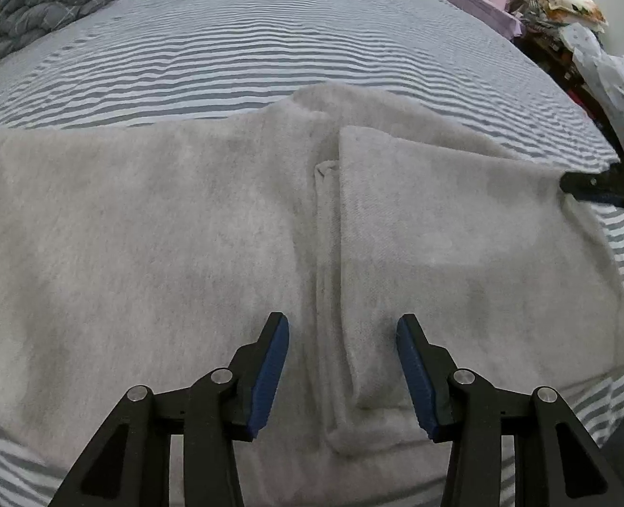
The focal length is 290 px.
distance from the surface at 226,254 to the surface at 91,279 is roughly 79 millimeters
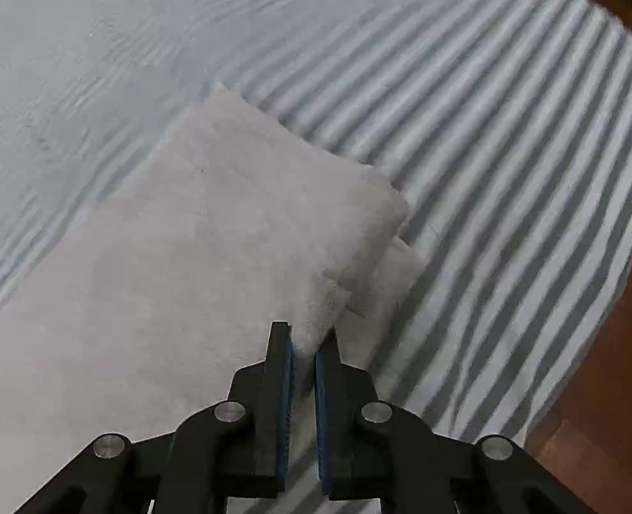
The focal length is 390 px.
distance from the surface at 588,120 to the surface at 602,90 is roughly 30 millimeters
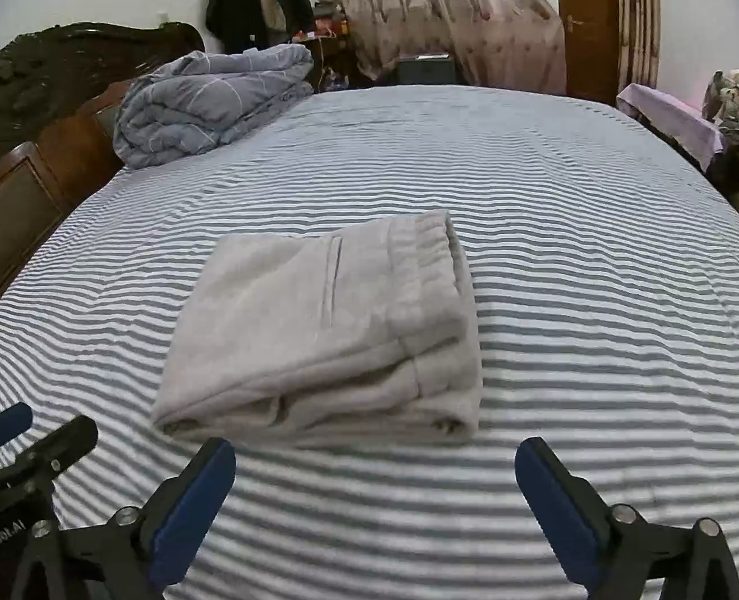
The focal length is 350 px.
distance from the surface at 410,470 to the surface at 637,118 is roughly 2893 millimeters
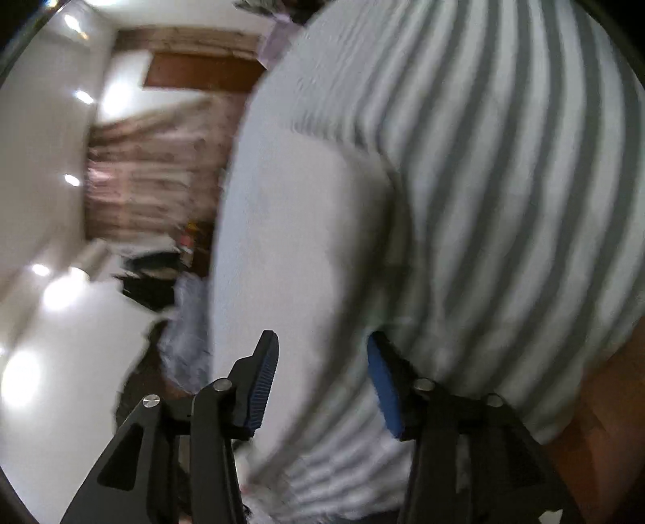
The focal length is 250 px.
distance from the surface at 115,277 to the surface at 189,337 is roughly 1993 millimeters
